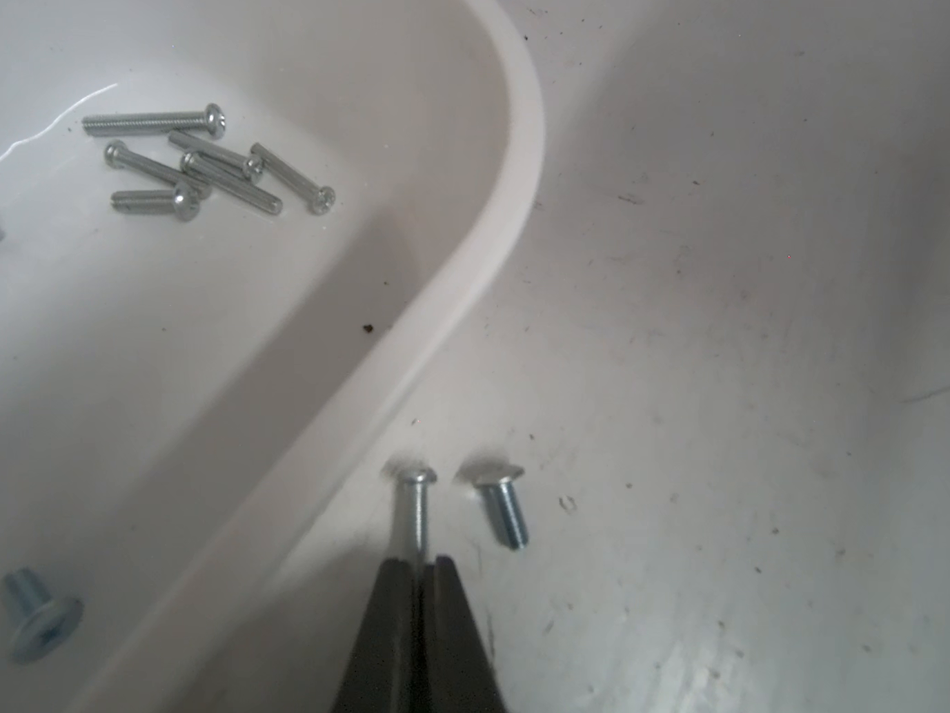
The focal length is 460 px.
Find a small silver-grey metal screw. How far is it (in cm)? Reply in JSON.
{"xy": [47, 619], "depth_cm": 9.3}
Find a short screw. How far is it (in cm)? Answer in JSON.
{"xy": [497, 478], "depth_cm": 10.6}
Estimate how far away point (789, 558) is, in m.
0.103
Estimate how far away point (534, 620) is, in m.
0.096
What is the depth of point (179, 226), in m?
0.135
